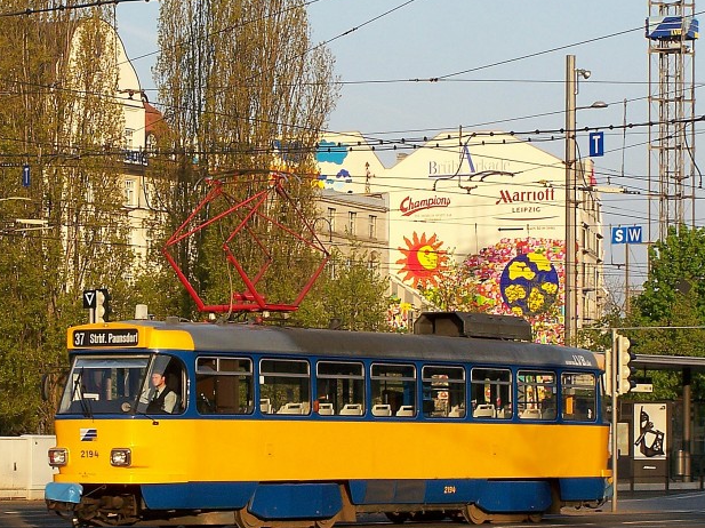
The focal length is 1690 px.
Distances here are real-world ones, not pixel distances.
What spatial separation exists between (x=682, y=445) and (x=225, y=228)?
14.4 meters

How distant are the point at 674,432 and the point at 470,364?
827 inches

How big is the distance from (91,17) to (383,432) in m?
25.6

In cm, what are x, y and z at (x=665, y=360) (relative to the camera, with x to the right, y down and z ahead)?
(694, 214, 3781)

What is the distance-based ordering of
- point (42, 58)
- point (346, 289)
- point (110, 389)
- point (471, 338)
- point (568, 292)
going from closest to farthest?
point (110, 389)
point (471, 338)
point (568, 292)
point (42, 58)
point (346, 289)

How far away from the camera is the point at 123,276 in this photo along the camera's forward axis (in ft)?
160

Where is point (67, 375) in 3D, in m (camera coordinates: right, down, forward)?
(-3.93, 1.54, 23.20)

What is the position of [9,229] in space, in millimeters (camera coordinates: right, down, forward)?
(-9492, -962, 46348)

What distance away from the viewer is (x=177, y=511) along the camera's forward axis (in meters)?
22.8

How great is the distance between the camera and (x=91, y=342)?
74.9ft

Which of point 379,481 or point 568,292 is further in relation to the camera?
point 568,292

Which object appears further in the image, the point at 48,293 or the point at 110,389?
the point at 48,293

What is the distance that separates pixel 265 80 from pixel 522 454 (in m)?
25.3

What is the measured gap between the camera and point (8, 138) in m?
46.2

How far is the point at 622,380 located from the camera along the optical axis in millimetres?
29346

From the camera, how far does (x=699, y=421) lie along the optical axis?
5147 cm

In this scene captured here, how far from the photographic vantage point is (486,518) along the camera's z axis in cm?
2722

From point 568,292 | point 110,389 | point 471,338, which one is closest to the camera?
point 110,389

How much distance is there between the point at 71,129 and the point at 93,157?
112cm

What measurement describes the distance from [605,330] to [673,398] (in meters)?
10.1

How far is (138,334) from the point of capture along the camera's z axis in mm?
22313

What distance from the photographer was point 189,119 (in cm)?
5036

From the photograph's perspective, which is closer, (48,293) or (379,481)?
(379,481)
